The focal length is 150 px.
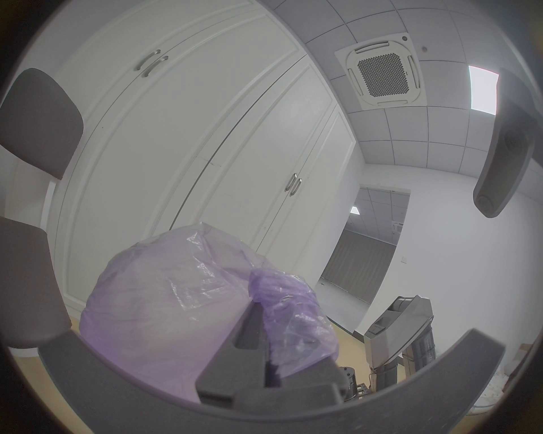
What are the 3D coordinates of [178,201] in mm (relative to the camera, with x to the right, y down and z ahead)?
(-317, -56, 450)

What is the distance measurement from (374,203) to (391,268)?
2.609 metres

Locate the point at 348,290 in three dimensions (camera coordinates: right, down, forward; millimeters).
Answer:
(3282, 3112, 5382)

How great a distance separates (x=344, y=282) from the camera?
18.335 feet

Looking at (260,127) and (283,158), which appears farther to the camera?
(283,158)

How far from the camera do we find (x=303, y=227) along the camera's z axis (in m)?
0.887

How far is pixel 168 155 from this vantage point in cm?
39.2

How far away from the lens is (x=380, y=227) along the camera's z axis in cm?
463.0

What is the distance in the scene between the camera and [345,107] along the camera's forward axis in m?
1.729

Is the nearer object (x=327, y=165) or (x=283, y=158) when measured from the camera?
(x=283, y=158)

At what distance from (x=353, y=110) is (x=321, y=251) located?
87.41 inches

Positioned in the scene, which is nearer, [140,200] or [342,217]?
[140,200]

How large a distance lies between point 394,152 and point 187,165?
9.596ft

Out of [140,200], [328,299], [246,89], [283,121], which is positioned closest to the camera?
[140,200]

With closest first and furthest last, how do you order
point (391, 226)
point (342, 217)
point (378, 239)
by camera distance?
point (342, 217) → point (391, 226) → point (378, 239)

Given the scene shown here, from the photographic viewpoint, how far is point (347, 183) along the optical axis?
7.346ft

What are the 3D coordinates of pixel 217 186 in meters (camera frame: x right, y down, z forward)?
(-0.199, -0.115, 0.523)

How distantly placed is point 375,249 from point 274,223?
658.5cm

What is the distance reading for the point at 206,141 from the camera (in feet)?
1.494

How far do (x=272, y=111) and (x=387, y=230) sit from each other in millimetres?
5803

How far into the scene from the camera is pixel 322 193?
3.024ft

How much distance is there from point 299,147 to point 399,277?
7.199ft

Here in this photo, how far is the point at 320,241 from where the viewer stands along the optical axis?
209.9 centimetres
